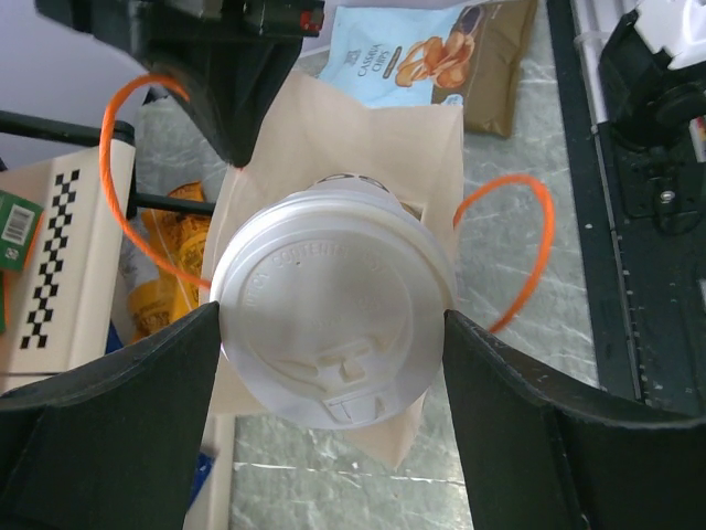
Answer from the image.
1. quick q: the spot at x=298, y=202 farther from cam than the spot at x=687, y=411? Reply YES or NO.
NO
2. Judging from the image, how far is the spot at x=559, y=424 from the spot at x=83, y=449? A rough figure will do.
76 mm
3. how far away is the spot at x=677, y=53 from the spot at x=65, y=52
A rough figure will do.
797 mm
4. depth from camera for the spot at x=559, y=424
A rough figure will do.
66 mm
5. What's the range from the camera to the spot at x=65, y=52? A rough figure will do.
671 mm
